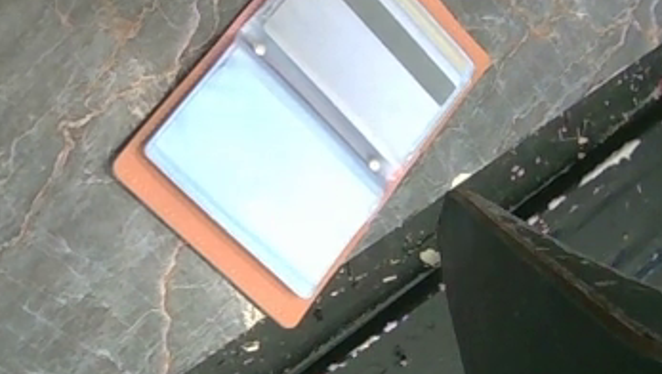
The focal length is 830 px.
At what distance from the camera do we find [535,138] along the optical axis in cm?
42.9

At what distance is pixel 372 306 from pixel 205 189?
11.0 cm

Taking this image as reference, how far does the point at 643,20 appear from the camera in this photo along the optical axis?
449 mm

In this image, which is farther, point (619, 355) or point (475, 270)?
point (475, 270)

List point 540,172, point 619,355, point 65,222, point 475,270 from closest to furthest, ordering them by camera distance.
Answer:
point 619,355
point 475,270
point 65,222
point 540,172

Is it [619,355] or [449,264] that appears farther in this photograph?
[449,264]

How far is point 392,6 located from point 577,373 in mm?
282

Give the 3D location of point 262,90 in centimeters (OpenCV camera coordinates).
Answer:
(-2.9, -4.0, 34.0)

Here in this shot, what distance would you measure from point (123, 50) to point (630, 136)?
0.27 m

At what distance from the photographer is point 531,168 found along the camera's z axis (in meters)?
0.43

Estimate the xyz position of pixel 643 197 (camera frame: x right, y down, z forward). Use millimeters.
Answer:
(157, 4, 451)

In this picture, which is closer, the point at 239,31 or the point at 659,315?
the point at 659,315

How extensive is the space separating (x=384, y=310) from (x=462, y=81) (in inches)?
4.36

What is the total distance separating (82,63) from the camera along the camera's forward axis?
0.31 m

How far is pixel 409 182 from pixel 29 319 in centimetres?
17.7

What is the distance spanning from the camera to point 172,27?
0.33 meters

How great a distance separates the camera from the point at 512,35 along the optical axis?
41.0cm

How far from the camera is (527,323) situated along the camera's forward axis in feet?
0.38

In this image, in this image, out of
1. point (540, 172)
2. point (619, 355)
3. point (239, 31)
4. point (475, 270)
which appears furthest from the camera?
point (540, 172)

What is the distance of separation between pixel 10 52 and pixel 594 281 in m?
0.26

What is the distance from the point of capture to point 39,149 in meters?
0.31

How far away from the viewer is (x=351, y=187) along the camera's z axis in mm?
362

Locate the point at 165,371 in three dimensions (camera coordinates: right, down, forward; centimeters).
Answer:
(-6.8, 7.4, 33.7)
